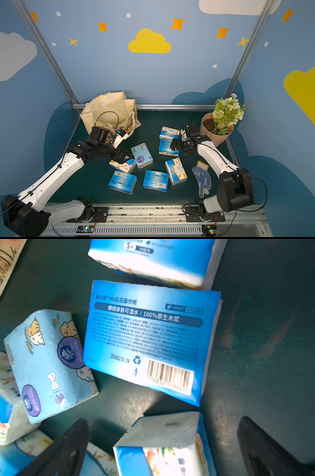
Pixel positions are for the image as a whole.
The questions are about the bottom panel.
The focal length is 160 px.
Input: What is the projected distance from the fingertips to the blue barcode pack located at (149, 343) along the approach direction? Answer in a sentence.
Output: Only counting the approach direction, the blue barcode pack located at (149, 343) is forward of the fingertip plane by 0.070 metres.
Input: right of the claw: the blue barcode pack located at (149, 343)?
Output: No
